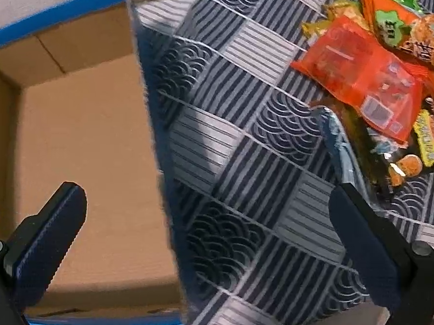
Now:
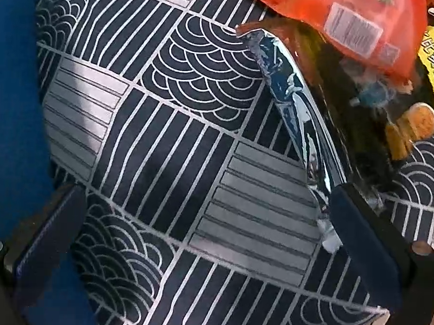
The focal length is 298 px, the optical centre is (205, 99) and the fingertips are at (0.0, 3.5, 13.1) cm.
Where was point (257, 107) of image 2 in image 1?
[316, 153]
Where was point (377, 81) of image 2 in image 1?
[387, 140]
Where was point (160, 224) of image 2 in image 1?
[259, 219]
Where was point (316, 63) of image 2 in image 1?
[353, 128]
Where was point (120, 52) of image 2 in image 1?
[235, 110]
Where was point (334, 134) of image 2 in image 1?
[362, 172]
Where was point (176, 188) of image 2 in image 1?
[270, 198]
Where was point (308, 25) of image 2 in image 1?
[351, 106]
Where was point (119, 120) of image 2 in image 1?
[235, 154]
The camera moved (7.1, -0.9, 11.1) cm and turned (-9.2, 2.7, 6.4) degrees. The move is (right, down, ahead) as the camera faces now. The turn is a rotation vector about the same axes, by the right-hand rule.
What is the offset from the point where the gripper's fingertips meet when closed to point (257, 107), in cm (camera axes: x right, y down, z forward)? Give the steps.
Same point in image 1: (316, 153)
Lens distortion: too large to triangulate
Estimated depth ≈ 18.8 cm
Right of the camera = (x - centre x) × depth / focal length = (257 - 205) × 18.8 / 298 = 3.3 cm
Down from the camera = (y - centre y) × depth / focal length = (107 - 99) × 18.8 / 298 = 0.5 cm
From the fingertips = (right, down, depth) - fingertips = (3.3, 0.5, 18.8) - (0.0, 3.5, 13.1) = (3.3, -3.0, 5.7) cm
Would the fingertips close on that exact spot? no
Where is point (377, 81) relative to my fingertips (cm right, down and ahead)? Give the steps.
Same point in image 1: (387, 140)
Lens distortion: too large to triangulate
Estimated depth ≈ 14.1 cm
Right of the camera ≈ 9.3 cm
Down from the camera ≈ -1.0 cm
From the fingertips = (right, down, depth) - fingertips = (9.3, -1.0, 14.1) - (0.0, 3.5, 13.1) = (9.3, -4.5, 1.0) cm
Would the fingertips close on that exact spot? no
